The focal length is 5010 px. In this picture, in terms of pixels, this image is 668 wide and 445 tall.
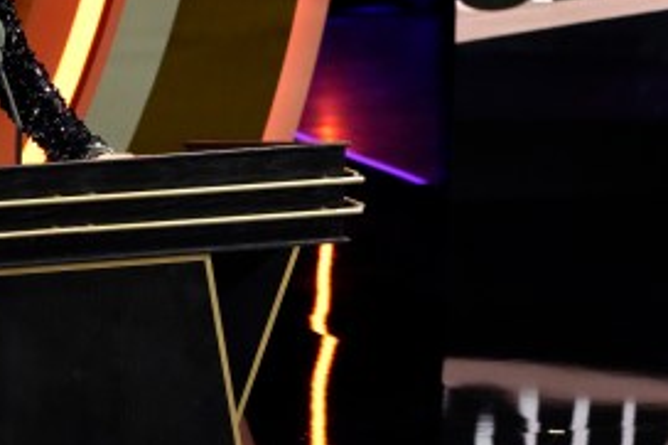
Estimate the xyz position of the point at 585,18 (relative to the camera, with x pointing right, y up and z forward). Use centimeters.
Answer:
(89, 72, 1778)

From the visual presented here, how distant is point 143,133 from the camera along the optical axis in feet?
42.2

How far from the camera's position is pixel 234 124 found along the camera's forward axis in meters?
13.2

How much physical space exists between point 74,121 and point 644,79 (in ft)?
34.3

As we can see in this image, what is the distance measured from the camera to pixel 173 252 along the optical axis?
273 inches

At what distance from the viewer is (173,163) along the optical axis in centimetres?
687

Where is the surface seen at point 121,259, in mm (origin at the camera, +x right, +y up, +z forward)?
(-292, -51, 6897)

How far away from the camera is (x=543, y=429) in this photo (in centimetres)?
1191

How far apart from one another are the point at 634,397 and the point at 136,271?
5688 millimetres

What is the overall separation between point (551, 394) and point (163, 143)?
121 centimetres

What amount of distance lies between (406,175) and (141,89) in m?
6.25

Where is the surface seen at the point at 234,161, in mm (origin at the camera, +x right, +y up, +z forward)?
(-139, 86, 6988)

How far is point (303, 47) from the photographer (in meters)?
13.3

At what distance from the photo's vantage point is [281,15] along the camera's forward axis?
1318cm

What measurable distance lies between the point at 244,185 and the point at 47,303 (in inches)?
14.3

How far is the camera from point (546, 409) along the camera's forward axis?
1231 cm

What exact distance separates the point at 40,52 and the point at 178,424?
18.7ft

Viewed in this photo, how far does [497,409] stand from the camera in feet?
40.3
